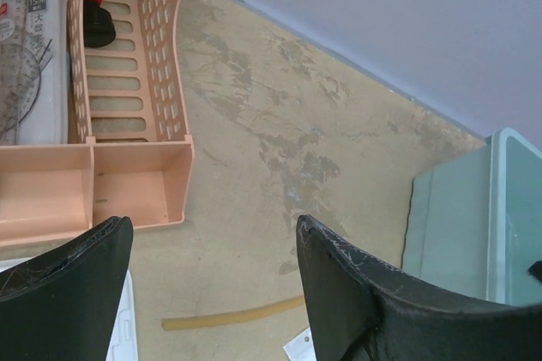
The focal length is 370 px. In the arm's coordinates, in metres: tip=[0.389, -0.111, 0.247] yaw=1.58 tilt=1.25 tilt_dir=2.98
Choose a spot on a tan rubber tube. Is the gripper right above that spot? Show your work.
Tan rubber tube: pixel (232, 317)
Spot straight below the gripper: (112, 270)
Gap right in the picture ≈ 0.126 m
Gap up in the picture ≈ -0.041 m
Picture right, in the arm's axes = (cos(yaw), sin(yaw)) = (cos(1.58), sin(1.58)) = (-0.009, 1.000)
Picture up, in the arm's axes = (-sin(yaw), cos(yaw)) = (-1.000, -0.009)
Move = gap right × picture right + gap up × picture up = 0.126 × (-0.009, 1.000) + (-0.041) × (-1.000, -0.009) = (0.040, 0.126) m
New position = tip + move = (0.389, -0.111) + (0.040, 0.126) = (0.429, 0.015) m
Length of the move = √(0.040² + 0.126²) = 0.132 m
Lined up (within 0.02 m)? 0.132 ≥ 0.02, so no
